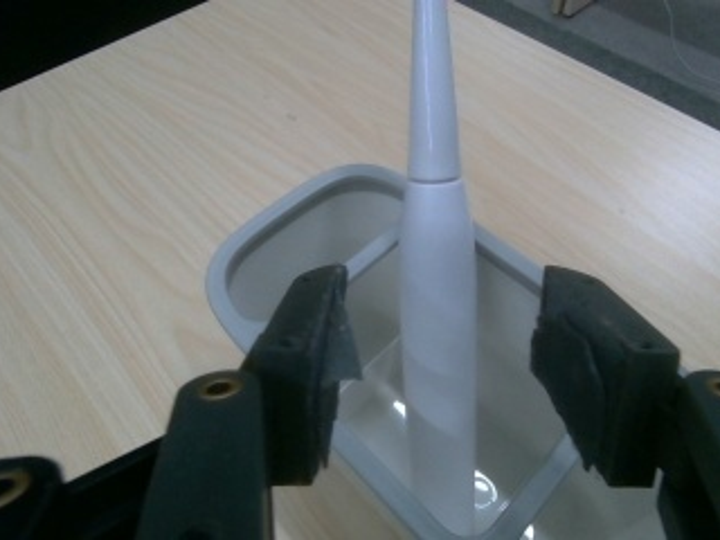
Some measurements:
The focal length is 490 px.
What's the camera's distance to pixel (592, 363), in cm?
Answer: 7.6
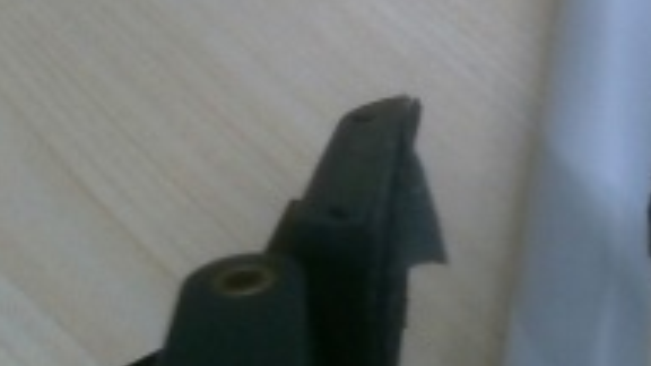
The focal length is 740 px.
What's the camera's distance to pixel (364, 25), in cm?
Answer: 15.8
